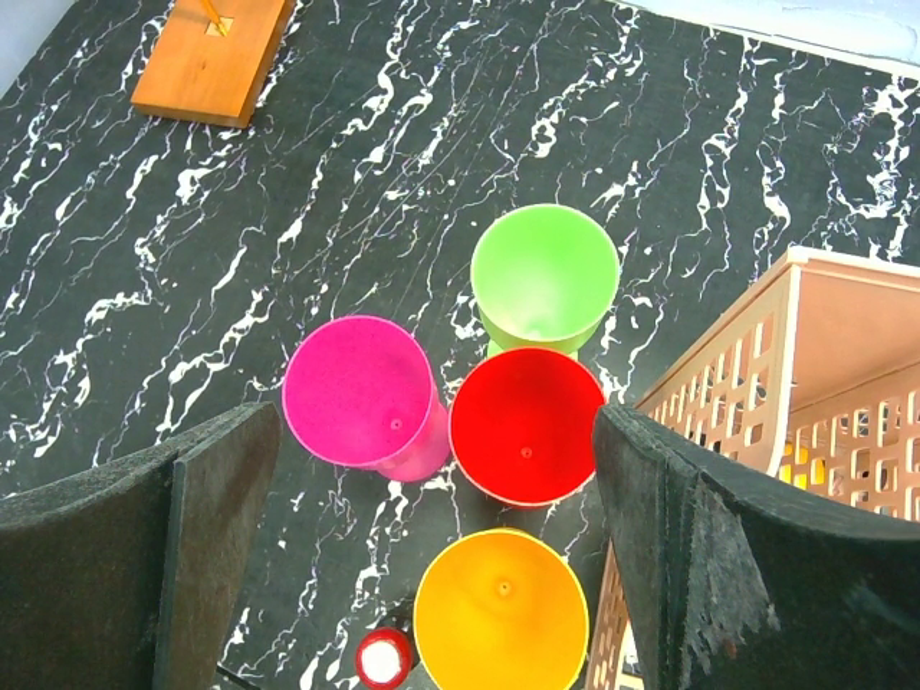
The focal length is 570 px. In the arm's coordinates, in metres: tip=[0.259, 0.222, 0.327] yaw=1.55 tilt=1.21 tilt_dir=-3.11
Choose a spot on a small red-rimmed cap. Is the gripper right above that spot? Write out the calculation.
Small red-rimmed cap: pixel (384, 653)
Going straight down, the gripper lands at: (476, 477)
Gap right in the image ~ -0.065 m
Gap up in the image ~ -0.097 m
Image right, in the arm's axes = (cos(yaw), sin(yaw)) = (cos(1.55), sin(1.55)) = (0.021, 1.000)
Image up, in the arm's axes = (-sin(yaw), cos(yaw)) = (-1.000, 0.021)
Move = gap right * image right + gap up * image up = -0.065 * (0.021, 1.000) + (-0.097) * (-1.000, 0.021) = (0.096, -0.067) m
Target = tip + move = (0.259, 0.222) + (0.096, -0.067) = (0.355, 0.155) m
Distance to move = sqrt(0.096**2 + (-0.067)**2) = 0.117 m
Lined up (within 0.02 m)? 0.117 >= 0.02, so no
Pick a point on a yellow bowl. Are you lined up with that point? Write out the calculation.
Yellow bowl: pixel (499, 603)
Going straight down, the gripper lands at: (476, 477)
Gap right in the image ~ 0.005 m
Gap up in the image ~ -0.070 m
Image right, in the arm's axes = (cos(yaw), sin(yaw)) = (cos(1.55), sin(1.55)) = (0.021, 1.000)
Image up, in the arm's axes = (-sin(yaw), cos(yaw)) = (-1.000, 0.021)
Move = gap right * image right + gap up * image up = 0.005 * (0.021, 1.000) + (-0.070) * (-1.000, 0.021) = (0.070, 0.004) m
Target = tip + move = (0.259, 0.222) + (0.070, 0.004) = (0.329, 0.226) m
Distance to move = sqrt(0.070**2 + 0.004**2) = 0.070 m
Lined up (within 0.02 m)? 0.070 >= 0.02, so no
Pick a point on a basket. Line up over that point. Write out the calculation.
Basket: pixel (774, 380)
Going straight down, the gripper lands at: (476, 477)
Gap right in the image ~ 0.108 m
Gap up in the image ~ 0.018 m
Image right, in the arm's axes = (cos(yaw), sin(yaw)) = (cos(1.55), sin(1.55)) = (0.021, 1.000)
Image up, in the arm's axes = (-sin(yaw), cos(yaw)) = (-1.000, 0.021)
Move = gap right * image right + gap up * image up = 0.108 * (0.021, 1.000) + 0.018 * (-1.000, 0.021) = (-0.016, 0.108) m
Target = tip + move = (0.259, 0.222) + (-0.016, 0.108) = (0.243, 0.330) m
Distance to move = sqrt((-0.016)**2 + 0.108**2) = 0.109 m
Already lined up (within 0.02 m)? 0.109 >= 0.02, so no
